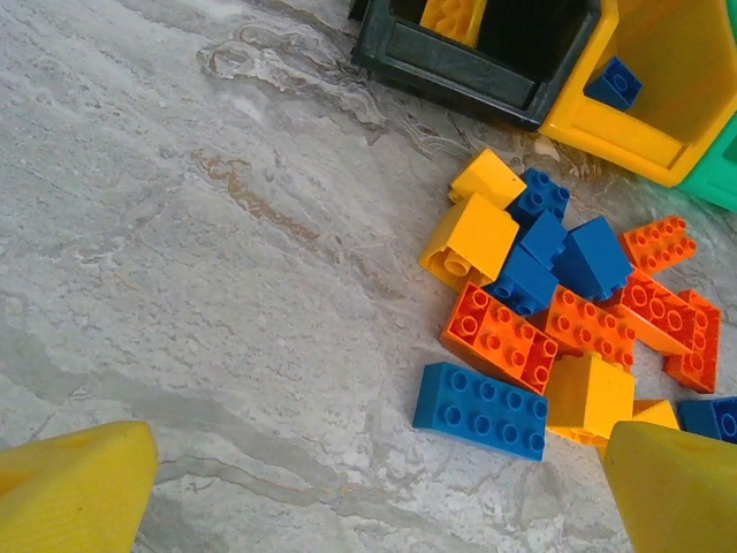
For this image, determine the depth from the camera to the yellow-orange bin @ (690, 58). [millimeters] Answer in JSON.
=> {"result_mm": 312}
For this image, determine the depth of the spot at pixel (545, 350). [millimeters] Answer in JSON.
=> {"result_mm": 235}
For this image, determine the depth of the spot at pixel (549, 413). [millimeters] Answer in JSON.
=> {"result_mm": 245}
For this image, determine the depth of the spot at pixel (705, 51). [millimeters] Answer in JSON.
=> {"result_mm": 302}
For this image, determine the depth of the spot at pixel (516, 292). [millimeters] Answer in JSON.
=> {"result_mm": 234}
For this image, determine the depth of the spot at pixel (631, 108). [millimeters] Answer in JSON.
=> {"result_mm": 348}
